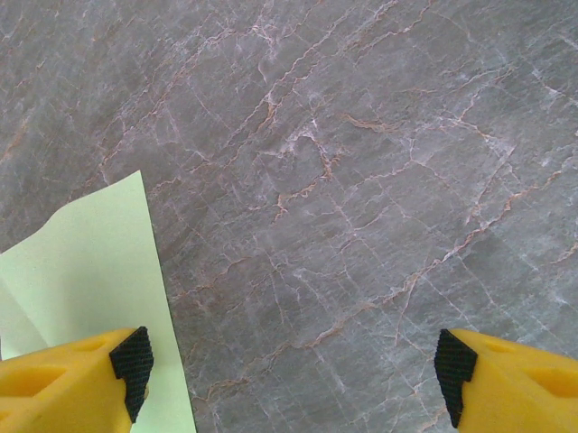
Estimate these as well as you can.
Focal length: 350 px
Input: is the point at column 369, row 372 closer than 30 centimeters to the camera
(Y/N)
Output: Y
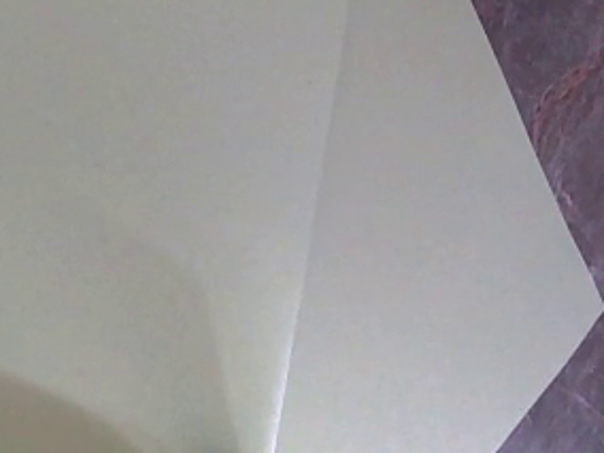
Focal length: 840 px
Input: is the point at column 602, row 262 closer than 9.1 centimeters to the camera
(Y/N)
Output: N
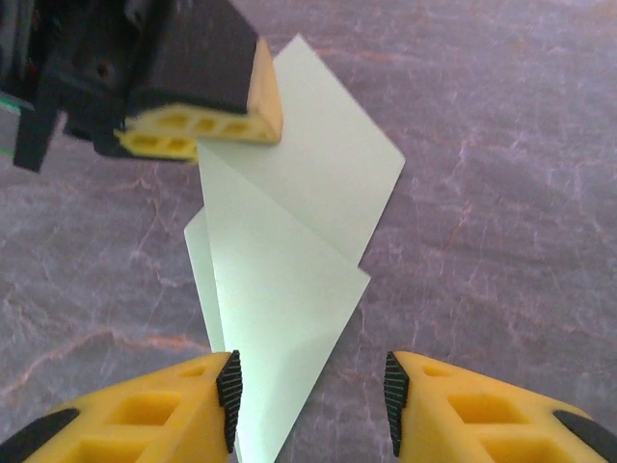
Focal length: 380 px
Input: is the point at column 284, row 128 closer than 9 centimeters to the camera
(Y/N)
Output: N
